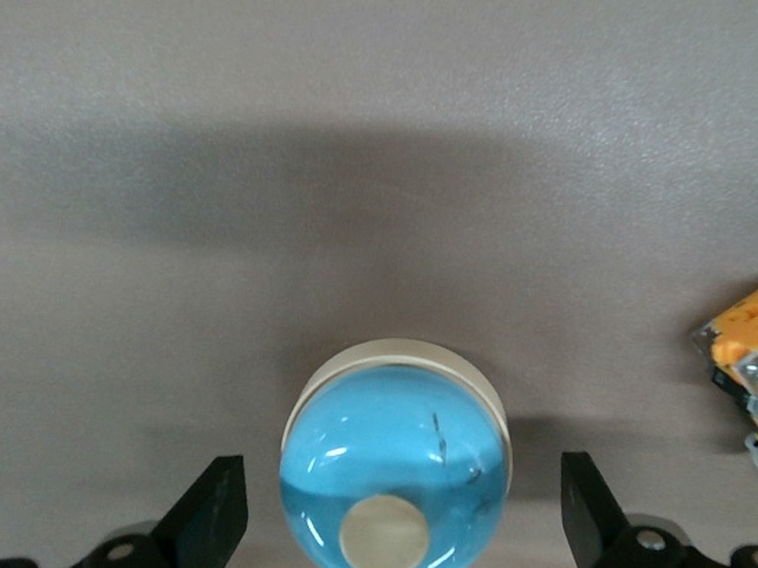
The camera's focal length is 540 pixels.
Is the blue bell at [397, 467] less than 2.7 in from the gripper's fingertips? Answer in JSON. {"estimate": true}
